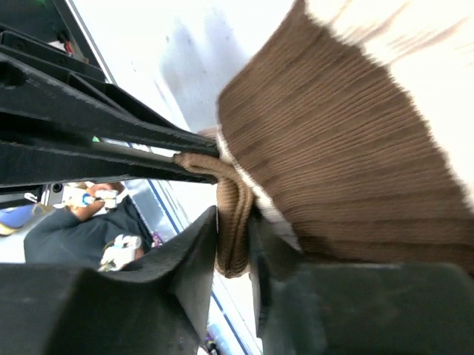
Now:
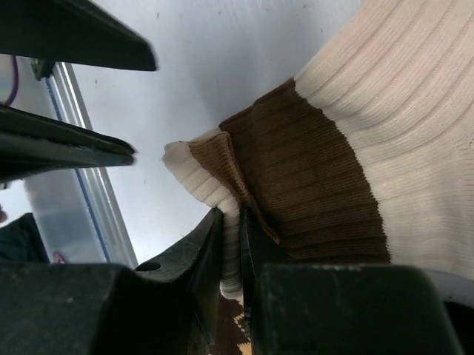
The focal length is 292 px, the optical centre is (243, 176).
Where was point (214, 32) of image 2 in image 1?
[223, 65]
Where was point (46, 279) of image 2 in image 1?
on the gripper
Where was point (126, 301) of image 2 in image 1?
on the gripper
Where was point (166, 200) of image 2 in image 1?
hidden
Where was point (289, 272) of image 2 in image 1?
on the gripper
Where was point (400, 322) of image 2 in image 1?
on the gripper
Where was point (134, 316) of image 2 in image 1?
on the gripper
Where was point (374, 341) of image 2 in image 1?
on the gripper
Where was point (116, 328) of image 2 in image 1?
on the gripper
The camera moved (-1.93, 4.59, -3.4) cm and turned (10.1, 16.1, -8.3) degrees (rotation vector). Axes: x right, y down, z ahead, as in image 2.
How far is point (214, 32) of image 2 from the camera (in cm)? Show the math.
Same point in image 1: (223, 65)
Lens distortion: small
With the camera's turn undone = (223, 65) rotated by (-10.1, -16.1, 8.3) degrees = (153, 109)
Parallax in y = 109 − 32 = 77 px
Pixels from centre = 109 − 176 = -67 px
Depth = (focal length × move down − pixels from centre × move ahead) ÷ parallax = (292 × 4.59 − (-67) × (-3.4)) ÷ 77 = (1340.28 − 227.8) ÷ 77 = 1112.48 ÷ 77 = 14.4 cm
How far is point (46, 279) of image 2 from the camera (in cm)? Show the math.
Same point in image 1: it moves with the camera, so can't triangulate
Depth ≈ 3.3 cm
